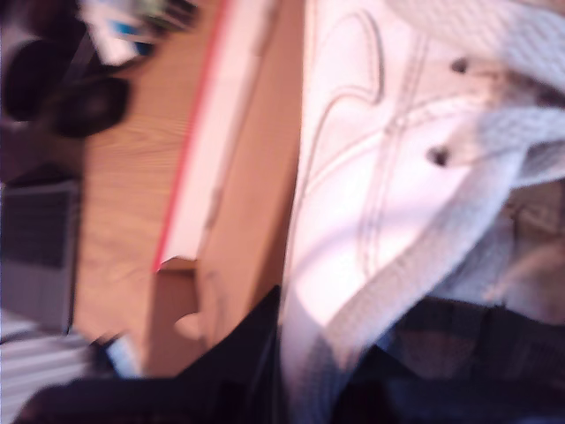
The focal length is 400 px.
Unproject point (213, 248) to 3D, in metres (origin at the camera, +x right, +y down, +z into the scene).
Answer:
(-0.073, 0.036, 0.391)

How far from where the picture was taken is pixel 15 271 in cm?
74.4

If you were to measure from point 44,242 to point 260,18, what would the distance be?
1.767ft

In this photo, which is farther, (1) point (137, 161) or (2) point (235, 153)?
(1) point (137, 161)

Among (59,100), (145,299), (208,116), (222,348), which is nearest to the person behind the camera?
(222,348)

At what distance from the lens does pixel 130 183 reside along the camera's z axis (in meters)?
0.561

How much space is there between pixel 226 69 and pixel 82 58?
424 millimetres

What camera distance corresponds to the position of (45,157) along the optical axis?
2.457 feet

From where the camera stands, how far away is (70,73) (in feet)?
2.285

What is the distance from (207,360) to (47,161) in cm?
77.9

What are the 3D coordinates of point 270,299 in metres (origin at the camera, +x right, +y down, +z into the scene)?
(-0.005, 0.026, 0.118)

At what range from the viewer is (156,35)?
55.1cm

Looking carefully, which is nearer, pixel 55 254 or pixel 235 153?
pixel 235 153

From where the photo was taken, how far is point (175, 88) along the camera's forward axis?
0.529 m

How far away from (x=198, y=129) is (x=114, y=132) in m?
0.284

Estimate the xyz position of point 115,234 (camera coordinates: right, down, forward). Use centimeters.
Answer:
(-24.3, 3.2, 56.7)

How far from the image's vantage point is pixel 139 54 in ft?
1.835

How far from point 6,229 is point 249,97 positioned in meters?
0.670

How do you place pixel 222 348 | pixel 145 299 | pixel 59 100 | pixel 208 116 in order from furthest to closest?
pixel 59 100 > pixel 145 299 > pixel 208 116 > pixel 222 348

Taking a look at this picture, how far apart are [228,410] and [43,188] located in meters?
0.784

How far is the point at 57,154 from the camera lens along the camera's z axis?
71.9 centimetres

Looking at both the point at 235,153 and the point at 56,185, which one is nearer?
the point at 235,153

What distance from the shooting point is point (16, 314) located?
0.715 metres
